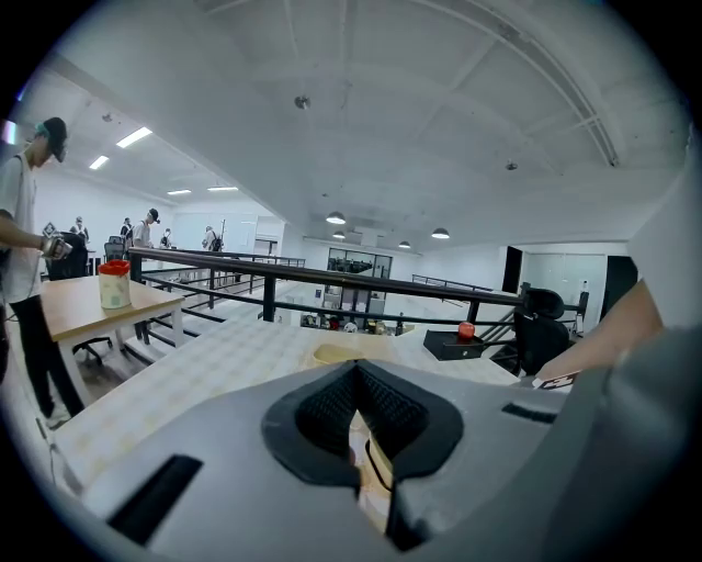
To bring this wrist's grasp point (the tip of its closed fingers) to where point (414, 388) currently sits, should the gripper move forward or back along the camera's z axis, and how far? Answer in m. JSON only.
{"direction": "back", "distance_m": 0.042}

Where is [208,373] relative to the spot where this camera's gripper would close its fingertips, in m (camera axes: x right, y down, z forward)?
(-0.382, 0.193, 0.205)

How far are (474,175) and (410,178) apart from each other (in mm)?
1534

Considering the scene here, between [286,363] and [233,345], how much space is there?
0.213 m

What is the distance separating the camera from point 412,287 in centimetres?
97.8

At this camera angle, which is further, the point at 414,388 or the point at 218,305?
the point at 218,305

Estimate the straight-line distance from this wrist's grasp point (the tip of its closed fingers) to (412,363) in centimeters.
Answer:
55.2

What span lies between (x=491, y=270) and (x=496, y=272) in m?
0.157

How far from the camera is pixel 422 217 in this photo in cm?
542.2

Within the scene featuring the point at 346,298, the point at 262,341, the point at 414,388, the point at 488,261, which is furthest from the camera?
the point at 346,298

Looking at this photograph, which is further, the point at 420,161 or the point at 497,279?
the point at 497,279

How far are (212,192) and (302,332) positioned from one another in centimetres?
605.5

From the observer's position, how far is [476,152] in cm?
233.6

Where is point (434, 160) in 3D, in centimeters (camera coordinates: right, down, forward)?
(176.1, -255.1, 292.9)

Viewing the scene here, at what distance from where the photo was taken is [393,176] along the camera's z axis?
12.121ft

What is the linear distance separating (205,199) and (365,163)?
5.146m

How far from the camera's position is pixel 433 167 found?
3131mm

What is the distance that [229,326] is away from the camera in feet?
1.944

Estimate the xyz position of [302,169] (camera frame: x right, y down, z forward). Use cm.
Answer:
(-124.8, -267.9, 354.7)

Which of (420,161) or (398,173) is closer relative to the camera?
(420,161)

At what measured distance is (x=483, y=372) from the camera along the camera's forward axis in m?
0.490

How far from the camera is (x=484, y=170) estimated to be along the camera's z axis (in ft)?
8.927

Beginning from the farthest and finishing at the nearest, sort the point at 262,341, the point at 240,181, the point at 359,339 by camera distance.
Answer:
the point at 240,181 → the point at 359,339 → the point at 262,341

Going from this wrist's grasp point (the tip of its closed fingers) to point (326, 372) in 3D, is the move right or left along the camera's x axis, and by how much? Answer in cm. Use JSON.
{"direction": "left", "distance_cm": 2.4}

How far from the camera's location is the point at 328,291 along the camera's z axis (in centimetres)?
769.2

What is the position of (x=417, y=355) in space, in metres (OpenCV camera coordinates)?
(0.262, 0.313, 0.621)

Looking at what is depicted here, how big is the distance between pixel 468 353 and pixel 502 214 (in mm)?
4755
